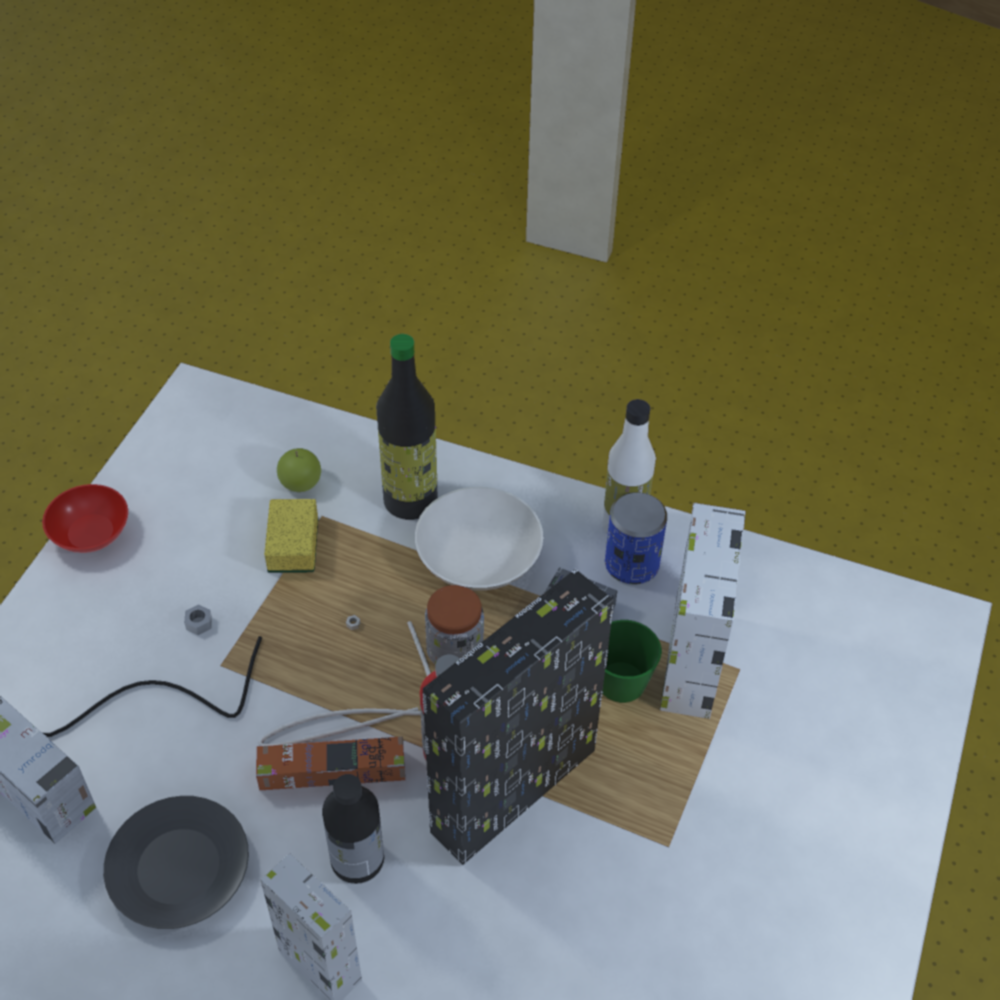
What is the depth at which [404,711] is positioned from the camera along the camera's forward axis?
1.775 m

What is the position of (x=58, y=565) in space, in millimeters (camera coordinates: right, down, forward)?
(-588, 87, 1920)

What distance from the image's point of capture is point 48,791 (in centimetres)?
159.7

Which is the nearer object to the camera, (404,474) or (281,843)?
(281,843)

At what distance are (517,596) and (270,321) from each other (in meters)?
1.416

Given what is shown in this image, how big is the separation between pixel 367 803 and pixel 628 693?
0.382 metres

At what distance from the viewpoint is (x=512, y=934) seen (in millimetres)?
1602

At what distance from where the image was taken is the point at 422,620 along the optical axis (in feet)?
6.132

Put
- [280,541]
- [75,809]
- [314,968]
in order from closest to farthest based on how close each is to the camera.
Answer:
[314,968] < [75,809] < [280,541]

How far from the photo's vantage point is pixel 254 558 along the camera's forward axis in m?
1.932

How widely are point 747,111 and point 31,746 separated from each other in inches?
103.03

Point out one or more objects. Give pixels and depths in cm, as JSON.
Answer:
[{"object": "box", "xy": [703, 610], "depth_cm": 162.4}]

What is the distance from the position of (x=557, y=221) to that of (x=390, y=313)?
43.1 centimetres

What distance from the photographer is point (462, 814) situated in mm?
1556

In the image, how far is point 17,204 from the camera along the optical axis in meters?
3.350

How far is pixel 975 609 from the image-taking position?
1894mm

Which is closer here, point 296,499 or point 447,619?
point 447,619

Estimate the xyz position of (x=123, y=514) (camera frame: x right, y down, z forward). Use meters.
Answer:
(-0.508, 0.020, 1.947)
